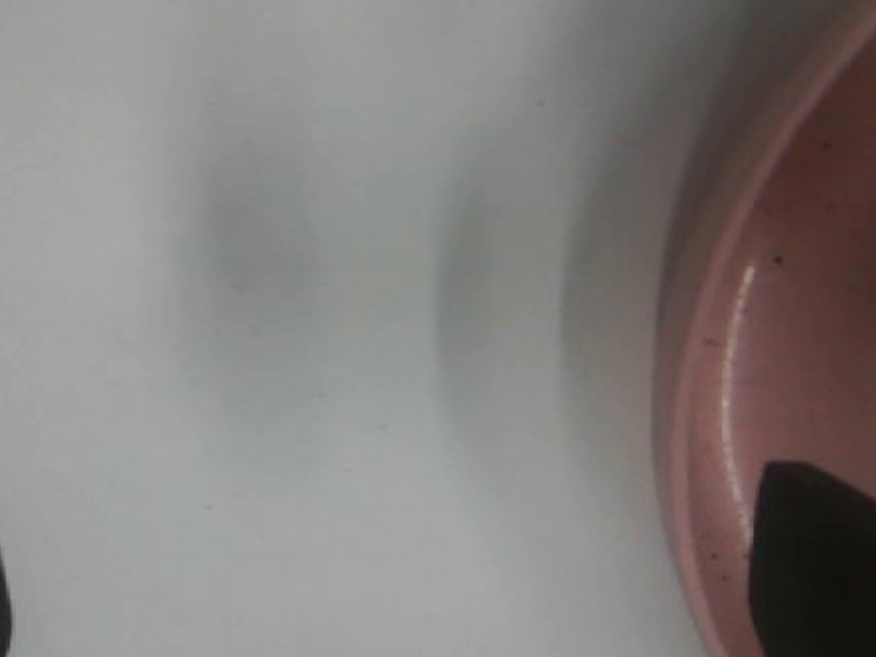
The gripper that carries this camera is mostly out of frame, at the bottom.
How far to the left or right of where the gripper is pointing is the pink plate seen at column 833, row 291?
Close to 9 centimetres to the right.
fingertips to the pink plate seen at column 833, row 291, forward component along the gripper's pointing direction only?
Roughly 9 centimetres ahead of the tips.
